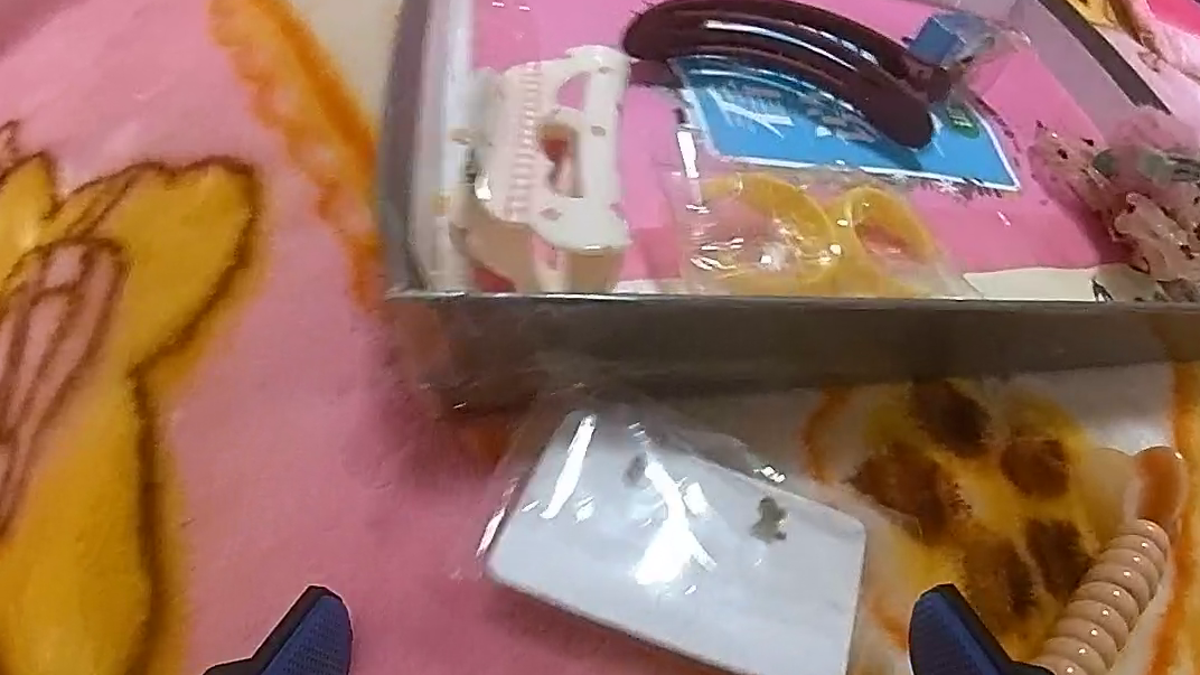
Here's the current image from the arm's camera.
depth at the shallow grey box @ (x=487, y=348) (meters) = 0.121
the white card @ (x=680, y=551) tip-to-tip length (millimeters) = 65
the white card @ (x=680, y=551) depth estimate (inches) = 4.7
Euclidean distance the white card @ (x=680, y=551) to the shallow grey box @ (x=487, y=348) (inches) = 1.9
